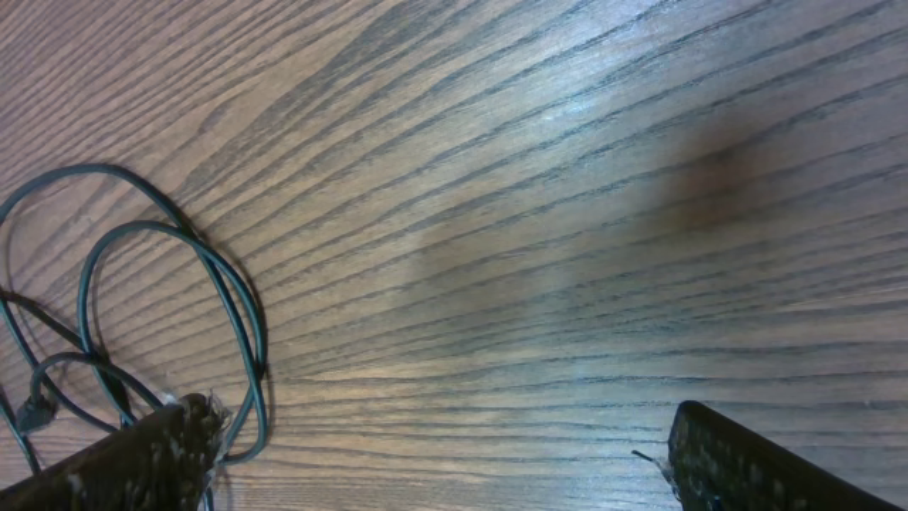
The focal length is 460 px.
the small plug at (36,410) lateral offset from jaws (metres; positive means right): -0.276
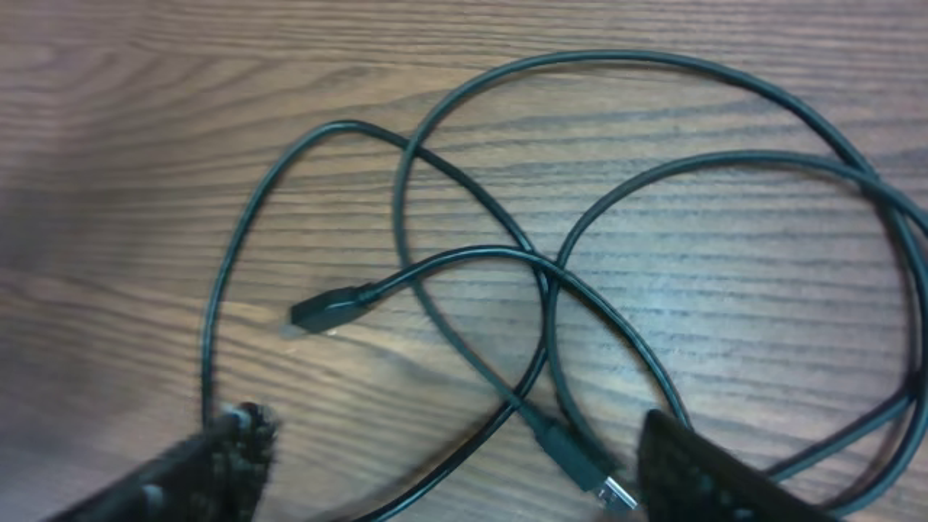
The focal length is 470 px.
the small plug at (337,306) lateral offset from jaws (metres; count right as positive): -0.049
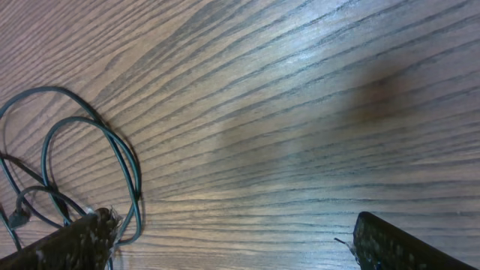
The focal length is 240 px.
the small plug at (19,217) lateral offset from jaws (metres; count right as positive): -0.277
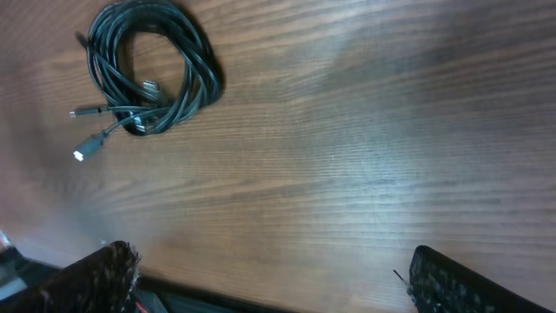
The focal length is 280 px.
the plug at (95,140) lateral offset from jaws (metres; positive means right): -0.222
